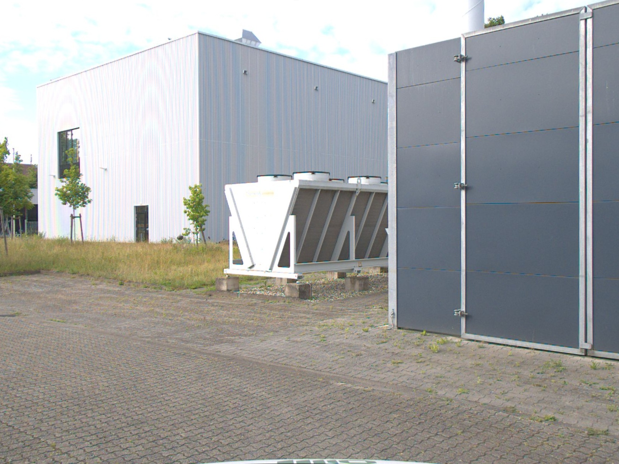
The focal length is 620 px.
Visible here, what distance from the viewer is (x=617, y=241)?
6802 millimetres

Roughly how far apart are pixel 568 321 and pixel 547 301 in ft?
1.00

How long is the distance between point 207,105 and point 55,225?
2337cm

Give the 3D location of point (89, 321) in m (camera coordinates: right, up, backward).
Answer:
(-4.06, -1.57, -11.43)

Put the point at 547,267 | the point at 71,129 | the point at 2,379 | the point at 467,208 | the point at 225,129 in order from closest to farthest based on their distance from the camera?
the point at 2,379, the point at 547,267, the point at 467,208, the point at 225,129, the point at 71,129

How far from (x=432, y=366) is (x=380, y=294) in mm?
6896

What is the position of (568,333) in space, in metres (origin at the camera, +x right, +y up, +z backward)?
(2.93, -1.10, -7.15)

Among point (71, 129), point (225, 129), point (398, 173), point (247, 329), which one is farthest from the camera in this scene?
point (71, 129)

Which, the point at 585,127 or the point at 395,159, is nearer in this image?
the point at 585,127

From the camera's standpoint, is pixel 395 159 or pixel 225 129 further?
pixel 225 129

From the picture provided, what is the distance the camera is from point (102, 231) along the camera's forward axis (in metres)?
52.5

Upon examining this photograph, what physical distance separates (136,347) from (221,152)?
122ft

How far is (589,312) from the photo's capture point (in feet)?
23.0

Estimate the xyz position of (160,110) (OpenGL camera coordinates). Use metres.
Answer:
(-11.17, 8.73, -46.51)

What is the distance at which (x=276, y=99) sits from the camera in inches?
1938

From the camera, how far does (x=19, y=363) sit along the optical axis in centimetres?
767

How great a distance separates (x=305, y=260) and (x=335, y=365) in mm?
7401

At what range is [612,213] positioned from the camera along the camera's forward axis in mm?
6837

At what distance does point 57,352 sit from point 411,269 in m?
4.95

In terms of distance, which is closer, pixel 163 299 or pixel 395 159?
pixel 395 159

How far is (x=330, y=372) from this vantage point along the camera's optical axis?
6.92m

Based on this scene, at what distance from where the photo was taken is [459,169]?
823cm

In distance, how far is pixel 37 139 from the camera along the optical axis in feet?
197
